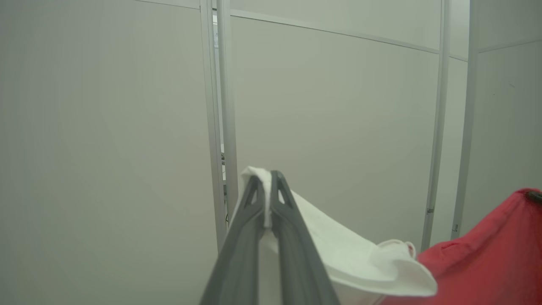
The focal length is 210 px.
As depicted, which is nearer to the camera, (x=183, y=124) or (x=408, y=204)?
(x=183, y=124)

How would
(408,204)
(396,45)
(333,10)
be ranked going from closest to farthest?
(333,10) → (396,45) → (408,204)

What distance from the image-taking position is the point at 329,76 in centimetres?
64.6

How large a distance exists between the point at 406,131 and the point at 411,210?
0.336 meters

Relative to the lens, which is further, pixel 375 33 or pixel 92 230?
pixel 375 33

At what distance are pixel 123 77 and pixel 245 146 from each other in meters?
0.333

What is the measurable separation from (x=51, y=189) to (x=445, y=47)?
1.298 metres

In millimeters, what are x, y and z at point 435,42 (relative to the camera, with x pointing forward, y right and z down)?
(772, 638, -460)

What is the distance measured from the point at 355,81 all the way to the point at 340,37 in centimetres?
14.4

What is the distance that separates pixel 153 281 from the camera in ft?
1.839

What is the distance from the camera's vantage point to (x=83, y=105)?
45.2 cm

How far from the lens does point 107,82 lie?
464 millimetres

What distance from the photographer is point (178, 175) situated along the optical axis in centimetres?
56.4

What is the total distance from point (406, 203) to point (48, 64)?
1.187 metres

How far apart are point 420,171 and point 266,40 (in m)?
0.782

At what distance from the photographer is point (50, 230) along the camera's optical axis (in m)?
0.442

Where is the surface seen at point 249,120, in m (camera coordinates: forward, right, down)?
(0.574, -0.061, -0.115)

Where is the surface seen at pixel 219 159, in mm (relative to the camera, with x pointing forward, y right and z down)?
(572, -143, -6)

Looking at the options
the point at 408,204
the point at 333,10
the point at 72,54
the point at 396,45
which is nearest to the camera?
the point at 72,54

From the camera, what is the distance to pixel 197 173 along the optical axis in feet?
1.878

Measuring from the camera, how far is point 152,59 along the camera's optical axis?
489 mm

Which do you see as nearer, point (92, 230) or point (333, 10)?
point (92, 230)

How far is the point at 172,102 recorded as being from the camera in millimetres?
518
